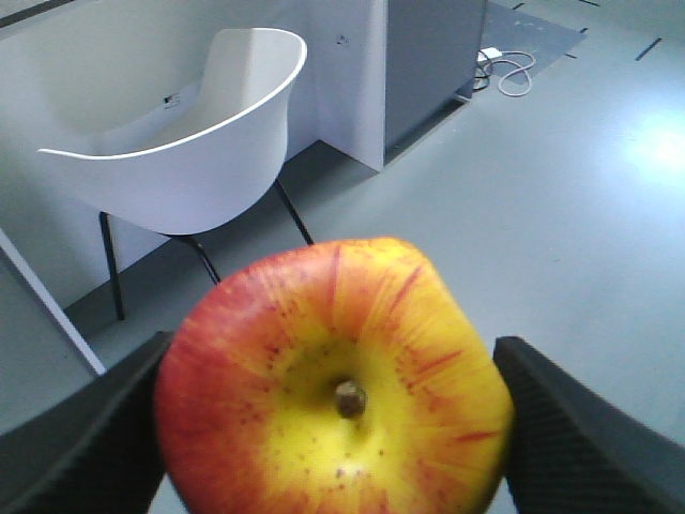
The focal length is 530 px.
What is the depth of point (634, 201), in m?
1.796
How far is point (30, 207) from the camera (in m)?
1.192
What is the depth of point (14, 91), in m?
1.027
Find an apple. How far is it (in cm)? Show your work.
Position in the image: (334, 374)
Opposite edges: (160, 375), (499, 375)
Size in the image = 499 − 160 = 339 px
Actual size ≈ 6.4 cm
Distance = focal length × actual size / size in the image = 530 × 6.4 / 339 = 10.0 cm
